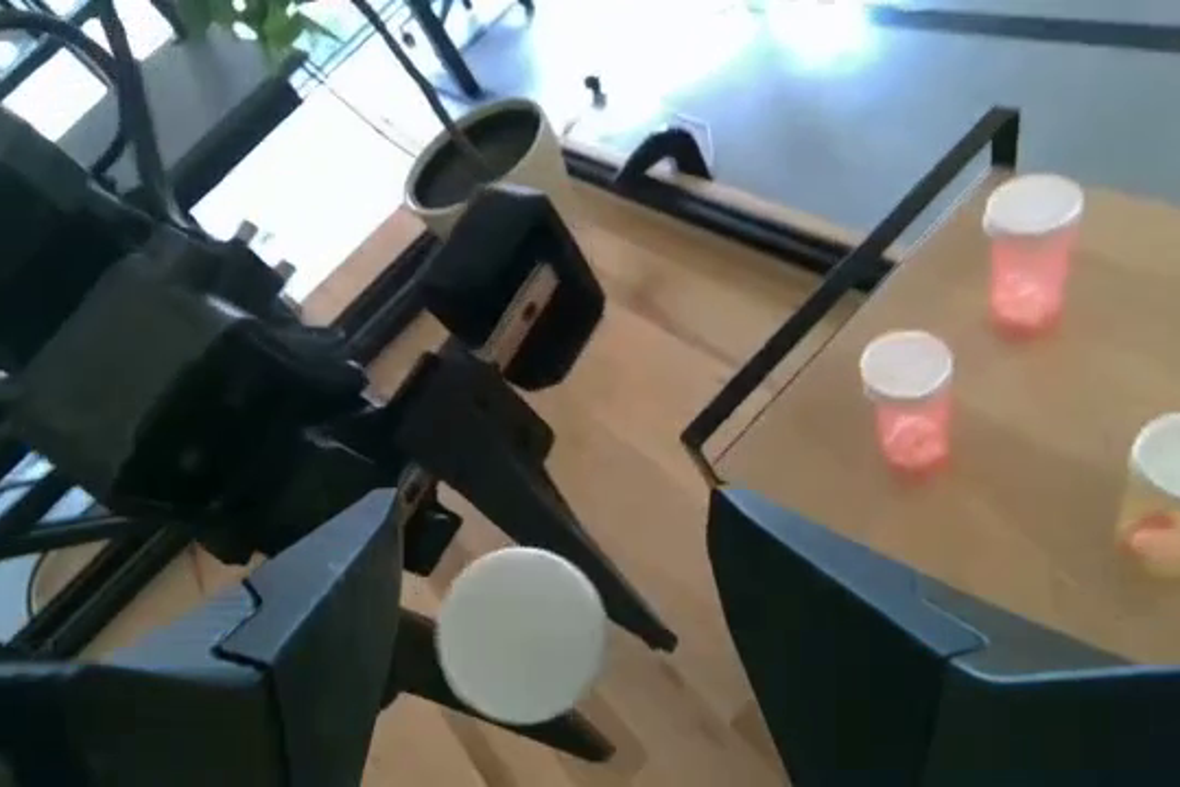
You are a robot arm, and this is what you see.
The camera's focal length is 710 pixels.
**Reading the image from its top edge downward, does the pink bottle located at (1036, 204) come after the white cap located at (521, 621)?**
no

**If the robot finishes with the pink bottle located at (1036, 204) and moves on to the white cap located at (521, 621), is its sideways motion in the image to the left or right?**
left

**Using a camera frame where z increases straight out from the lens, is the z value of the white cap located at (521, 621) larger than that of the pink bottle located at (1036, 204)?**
no

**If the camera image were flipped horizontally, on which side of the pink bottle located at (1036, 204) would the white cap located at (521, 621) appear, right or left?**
right

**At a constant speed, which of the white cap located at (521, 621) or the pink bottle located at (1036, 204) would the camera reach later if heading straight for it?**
the pink bottle

